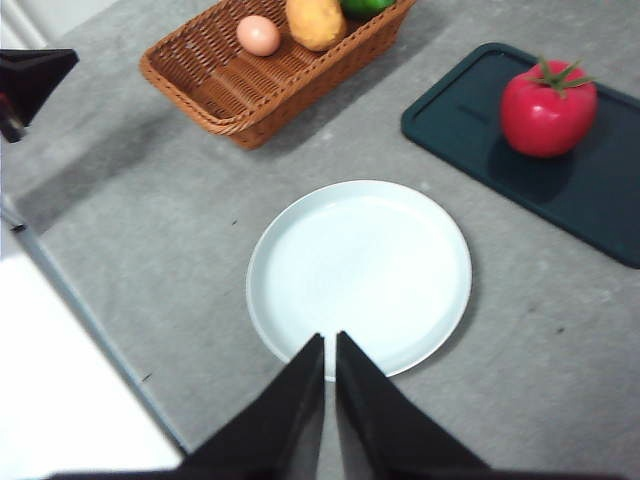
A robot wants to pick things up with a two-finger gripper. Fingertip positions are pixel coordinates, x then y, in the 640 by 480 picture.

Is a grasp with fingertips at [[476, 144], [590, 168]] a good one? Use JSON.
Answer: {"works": false, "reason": "misses"}

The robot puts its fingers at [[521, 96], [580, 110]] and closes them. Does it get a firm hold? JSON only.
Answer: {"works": false, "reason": "too_narrow"}

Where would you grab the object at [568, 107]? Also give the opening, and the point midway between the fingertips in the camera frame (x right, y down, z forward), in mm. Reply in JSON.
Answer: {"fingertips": [[491, 102], [602, 120]], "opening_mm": 90, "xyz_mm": [188, -110, 392]}

